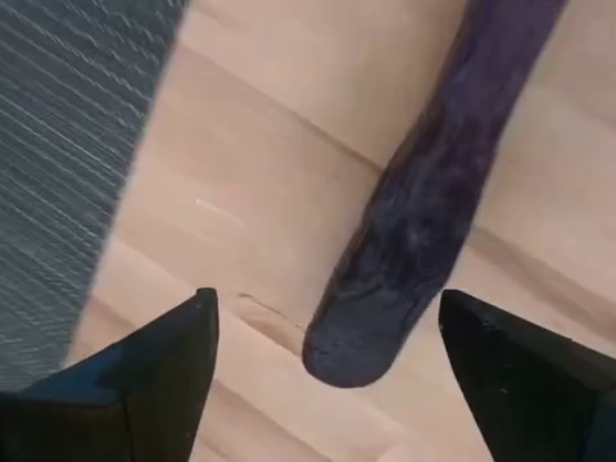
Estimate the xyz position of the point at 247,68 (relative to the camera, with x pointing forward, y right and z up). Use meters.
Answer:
(0.150, -0.022, 0.059)

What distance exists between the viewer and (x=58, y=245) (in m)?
0.206

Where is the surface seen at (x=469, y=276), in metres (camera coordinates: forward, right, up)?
(0.157, 0.060, -0.017)

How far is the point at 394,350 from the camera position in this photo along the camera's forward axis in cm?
14.9

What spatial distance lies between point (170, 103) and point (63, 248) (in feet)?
0.332

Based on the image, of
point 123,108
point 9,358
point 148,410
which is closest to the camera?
point 148,410

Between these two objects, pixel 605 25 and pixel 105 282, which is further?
pixel 105 282

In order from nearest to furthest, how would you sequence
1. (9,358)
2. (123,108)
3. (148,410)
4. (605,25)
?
(148,410)
(605,25)
(123,108)
(9,358)

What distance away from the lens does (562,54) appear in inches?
4.91

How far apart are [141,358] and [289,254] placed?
0.109m

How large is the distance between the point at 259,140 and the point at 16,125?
12.0cm

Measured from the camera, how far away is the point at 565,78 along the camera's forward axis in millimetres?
127

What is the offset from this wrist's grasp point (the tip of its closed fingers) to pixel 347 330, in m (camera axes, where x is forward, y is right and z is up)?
(0.036, 0.006, -0.015)

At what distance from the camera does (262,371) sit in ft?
0.658

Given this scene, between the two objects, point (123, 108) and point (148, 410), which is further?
point (123, 108)

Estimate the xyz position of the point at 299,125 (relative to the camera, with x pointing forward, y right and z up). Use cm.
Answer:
(15.2, -0.3, 3.9)

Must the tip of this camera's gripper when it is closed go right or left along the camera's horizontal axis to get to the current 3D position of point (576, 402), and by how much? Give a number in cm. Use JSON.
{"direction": "right", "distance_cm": 3.3}

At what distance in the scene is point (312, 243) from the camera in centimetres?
16.8

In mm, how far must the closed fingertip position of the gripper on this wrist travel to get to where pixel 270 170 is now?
72

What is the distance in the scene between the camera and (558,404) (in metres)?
0.067

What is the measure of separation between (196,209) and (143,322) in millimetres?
75

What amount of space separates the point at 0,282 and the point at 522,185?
26.6cm

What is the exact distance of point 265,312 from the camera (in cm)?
18.7

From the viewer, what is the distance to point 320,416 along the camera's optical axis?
20.1 centimetres

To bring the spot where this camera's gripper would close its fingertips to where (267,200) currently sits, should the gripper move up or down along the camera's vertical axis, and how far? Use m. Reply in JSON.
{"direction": "up", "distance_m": 0.032}

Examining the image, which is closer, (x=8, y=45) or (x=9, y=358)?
(x=8, y=45)
